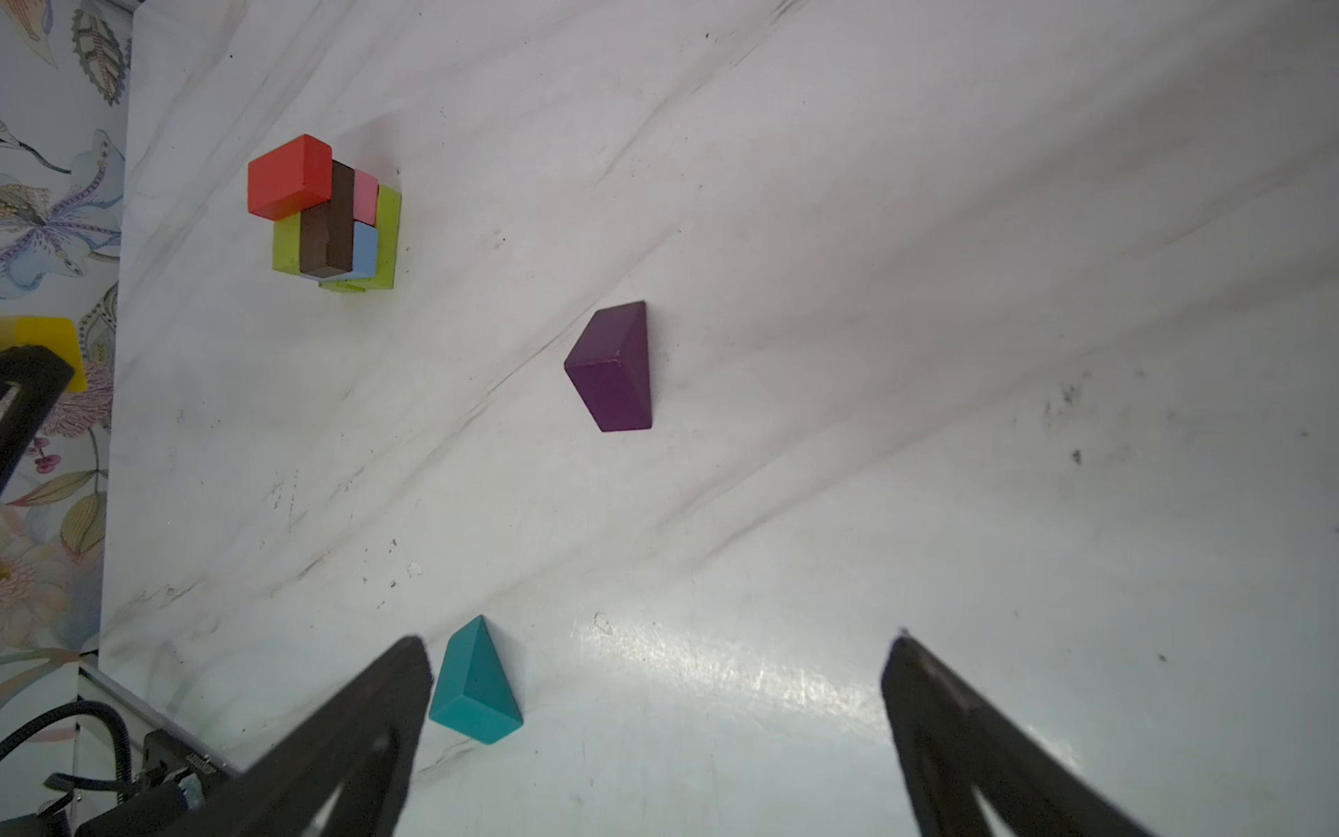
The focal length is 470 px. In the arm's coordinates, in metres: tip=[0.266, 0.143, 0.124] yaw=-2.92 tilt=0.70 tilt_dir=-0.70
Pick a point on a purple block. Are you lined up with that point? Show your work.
Purple block: pixel (607, 364)
Going straight down, the gripper lands at: (771, 543)
Gap right in the image ≈ -0.062 m
Gap up in the image ≈ 0.070 m
Image right, in the arm's axes = (cos(yaw), sin(yaw)) = (cos(-2.92), sin(-2.92)) = (-0.976, -0.220)
Image up, in the arm's axes = (-sin(yaw), cos(yaw)) = (0.220, -0.976)
Move = gap right × image right + gap up × image up = -0.062 × (-0.976, -0.220) + 0.070 × (0.220, -0.976) = (0.076, -0.055) m
Target = tip + move = (0.266, 0.143) + (0.076, -0.055) = (0.342, 0.088) m
Distance to move = √(0.076² + (-0.055)²) = 0.094 m
Lined up (within 0.02 m)? 0.094 ≥ 0.02, so no
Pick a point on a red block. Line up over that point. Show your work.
Red block: pixel (286, 176)
Going straight down, the gripper lands at: (771, 543)
Gap right in the image ≈ -0.255 m
Gap up in the image ≈ 0.179 m
Image right, in the arm's axes = (cos(yaw), sin(yaw)) = (cos(-2.92), sin(-2.92)) = (-0.976, -0.220)
Image up, in the arm's axes = (-sin(yaw), cos(yaw)) = (0.220, -0.976)
Move = gap right × image right + gap up × image up = -0.255 × (-0.976, -0.220) + 0.179 × (0.220, -0.976) = (0.288, -0.119) m
Target = tip + move = (0.266, 0.143) + (0.288, -0.119) = (0.554, 0.024) m
Distance to move = √(0.288² + (-0.119)²) = 0.312 m
Lined up to begin with (within 0.02 m)? 0.312 ≥ 0.02, so no
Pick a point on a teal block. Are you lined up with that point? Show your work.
Teal block: pixel (471, 707)
Going straight down, the gripper lands at: (771, 543)
Gap right in the image ≈ -0.147 m
Gap up in the image ≈ -0.086 m
Image right, in the arm's axes = (cos(yaw), sin(yaw)) = (cos(-2.92), sin(-2.92)) = (-0.976, -0.220)
Image up, in the arm's axes = (-sin(yaw), cos(yaw)) = (0.220, -0.976)
Move = gap right × image right + gap up × image up = -0.147 × (-0.976, -0.220) + (-0.086) × (0.220, -0.976) = (0.125, 0.116) m
Target = tip + move = (0.266, 0.143) + (0.125, 0.116) = (0.391, 0.259) m
Distance to move = √(0.125² + 0.116²) = 0.171 m
Lined up (within 0.02 m)? 0.171 ≥ 0.02, so no
